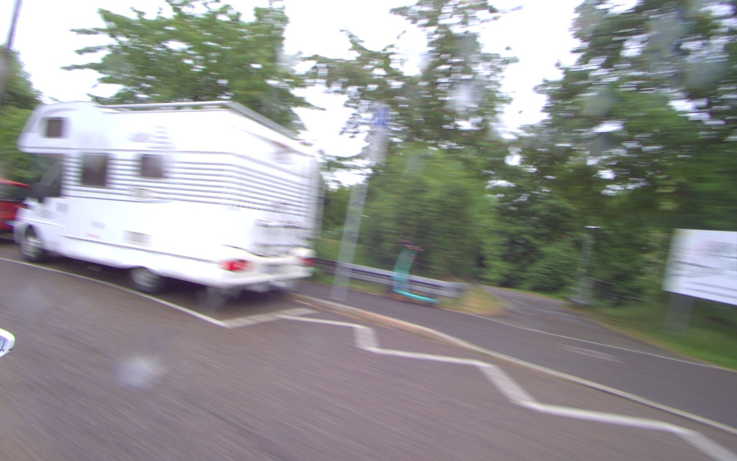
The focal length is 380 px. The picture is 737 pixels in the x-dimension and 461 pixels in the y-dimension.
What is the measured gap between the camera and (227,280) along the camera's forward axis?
5367 mm

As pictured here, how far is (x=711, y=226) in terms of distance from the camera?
7.61 m

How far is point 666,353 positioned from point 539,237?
20681mm

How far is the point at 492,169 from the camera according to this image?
11668mm

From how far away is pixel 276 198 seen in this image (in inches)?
249

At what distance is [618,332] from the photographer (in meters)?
8.59

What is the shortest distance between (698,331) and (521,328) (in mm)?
3577

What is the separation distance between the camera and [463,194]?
9.81 m

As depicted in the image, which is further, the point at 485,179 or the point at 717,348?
the point at 485,179

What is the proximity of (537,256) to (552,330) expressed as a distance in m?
20.3

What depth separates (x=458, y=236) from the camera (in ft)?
32.3

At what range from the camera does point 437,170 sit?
28.3ft

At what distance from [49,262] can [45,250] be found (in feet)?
1.93

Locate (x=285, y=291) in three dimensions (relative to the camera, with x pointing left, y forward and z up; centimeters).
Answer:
(164, 735, -95)

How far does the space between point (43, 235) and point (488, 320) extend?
8498 millimetres

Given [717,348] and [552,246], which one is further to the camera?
[552,246]

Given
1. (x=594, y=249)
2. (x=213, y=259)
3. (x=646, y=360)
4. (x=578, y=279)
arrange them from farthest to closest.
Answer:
(x=594, y=249) → (x=578, y=279) → (x=646, y=360) → (x=213, y=259)

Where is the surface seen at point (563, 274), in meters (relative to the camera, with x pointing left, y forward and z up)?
(-11.47, 22.44, -1.94)

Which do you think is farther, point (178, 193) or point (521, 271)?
point (521, 271)

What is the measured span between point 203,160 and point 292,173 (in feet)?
5.13

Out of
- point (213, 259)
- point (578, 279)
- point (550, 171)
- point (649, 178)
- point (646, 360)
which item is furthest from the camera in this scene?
point (578, 279)

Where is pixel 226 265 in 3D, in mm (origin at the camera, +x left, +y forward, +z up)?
(2013, 5302, -333)

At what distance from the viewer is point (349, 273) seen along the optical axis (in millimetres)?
8825
